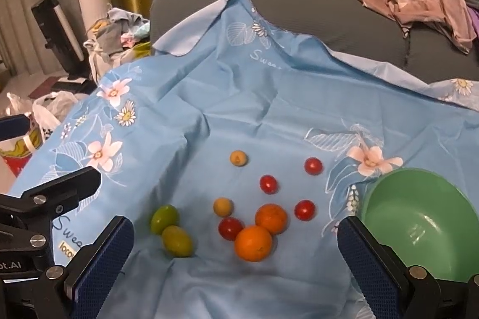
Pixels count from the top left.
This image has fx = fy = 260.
Query: In the real world, how wide is the orange at x=253, y=244 (centimetres)?
Result: 4.4 cm
Query: The orange at x=253, y=244 is how far from the camera (centimetres)?
Result: 28.6 cm
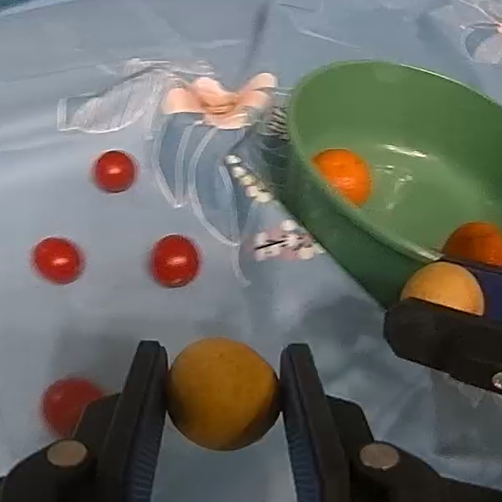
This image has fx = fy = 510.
Query: In the real world, how wide is the round yellow-brown fruit at x=221, y=386 (centimetres)?
Result: 2.3 cm
Query: The tomato at x=175, y=259 is how far from the camera (centimetres)?
Result: 28.1 cm
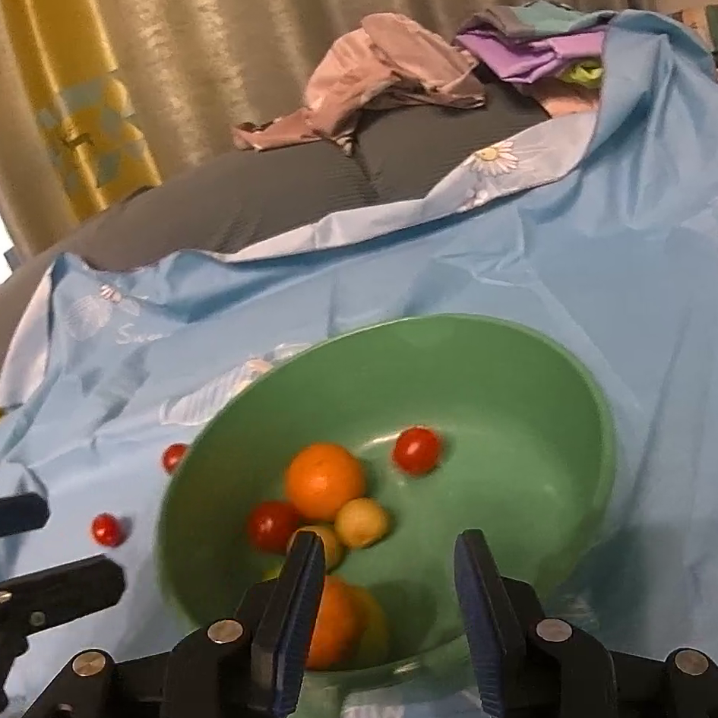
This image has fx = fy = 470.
Query: The small red tomato at x=419, y=447 is how far from the camera (centimetres)?
Result: 26.0 cm
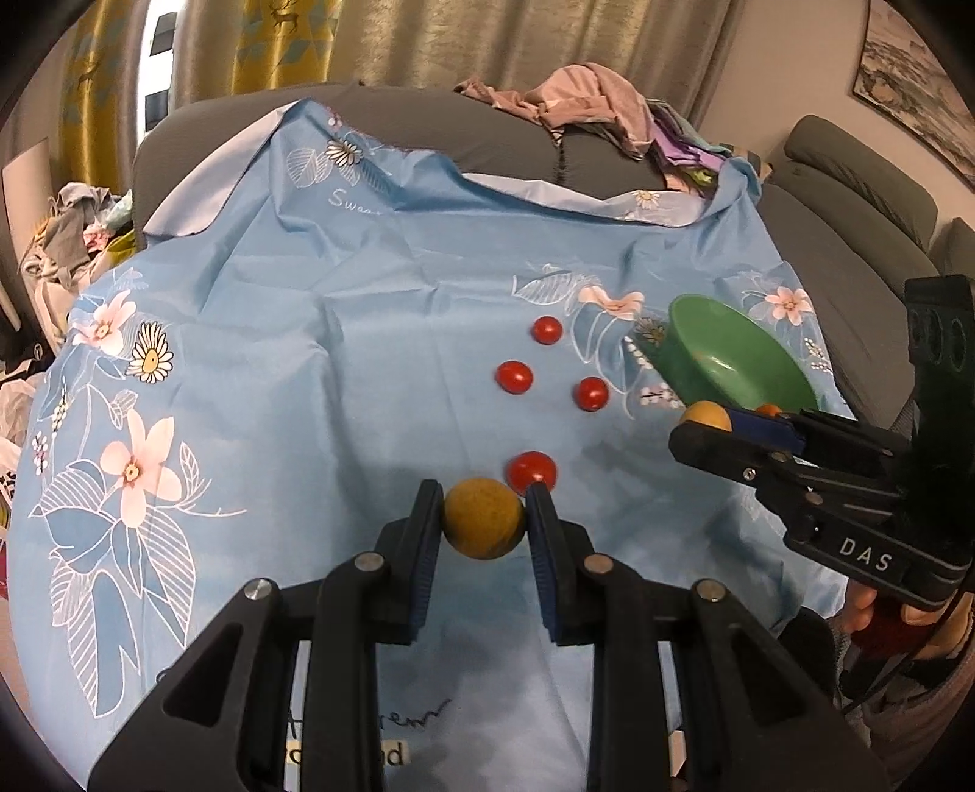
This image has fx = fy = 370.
Query: The tomato at x=529, y=468 is how far from the camera (centimetres)?
Result: 23.3 cm
